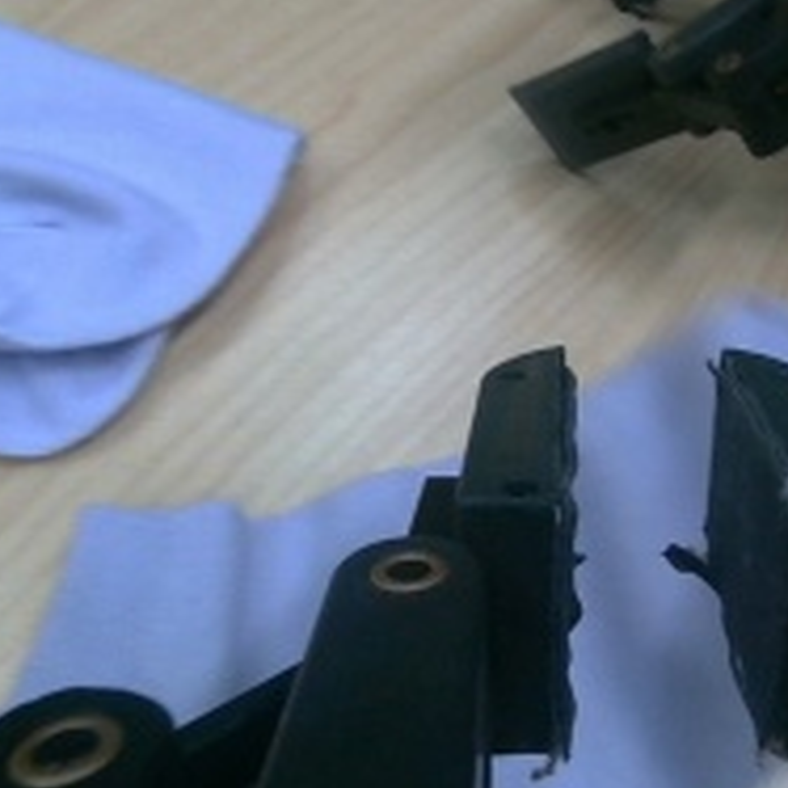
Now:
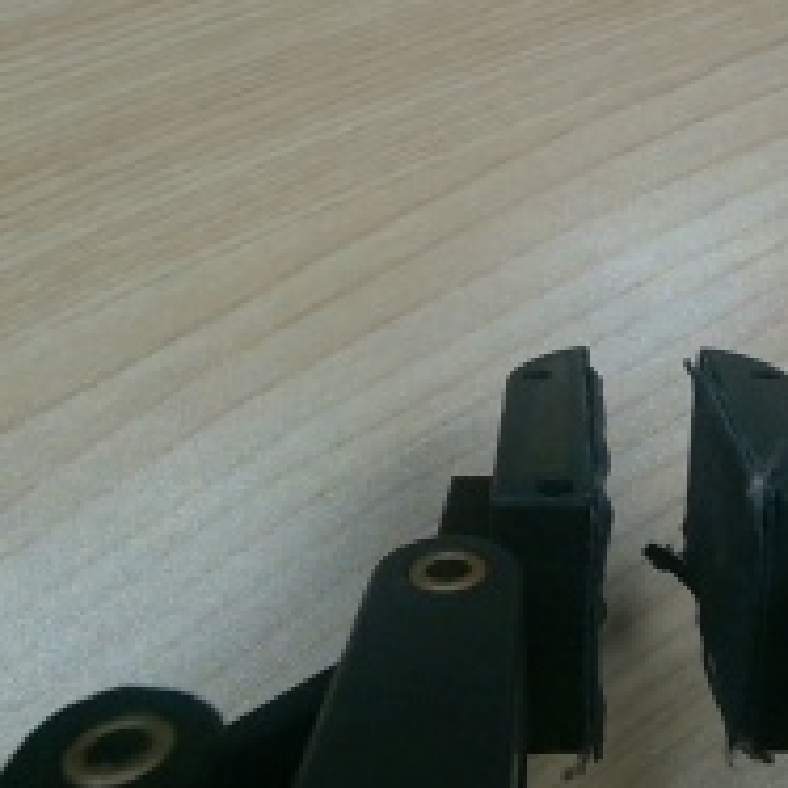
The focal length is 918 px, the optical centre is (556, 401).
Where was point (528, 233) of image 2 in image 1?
out of view
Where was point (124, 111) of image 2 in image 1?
out of view
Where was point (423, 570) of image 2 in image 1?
on the gripper
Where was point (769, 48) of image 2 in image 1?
out of view
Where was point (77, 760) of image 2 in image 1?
on the gripper
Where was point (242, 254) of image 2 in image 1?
out of view
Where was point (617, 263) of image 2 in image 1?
out of view
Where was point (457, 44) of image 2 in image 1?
out of view
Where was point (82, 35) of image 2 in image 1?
out of view
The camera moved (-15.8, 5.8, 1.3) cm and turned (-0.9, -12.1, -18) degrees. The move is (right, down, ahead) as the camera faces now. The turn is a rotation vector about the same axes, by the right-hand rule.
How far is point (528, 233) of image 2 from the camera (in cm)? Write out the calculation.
Match in image 1: out of view, so can't triangulate
Depth by eye ≈ 14.8 cm
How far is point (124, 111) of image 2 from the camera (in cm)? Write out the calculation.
Match in image 1: out of view, so can't triangulate
Depth by eye ≈ 15.4 cm
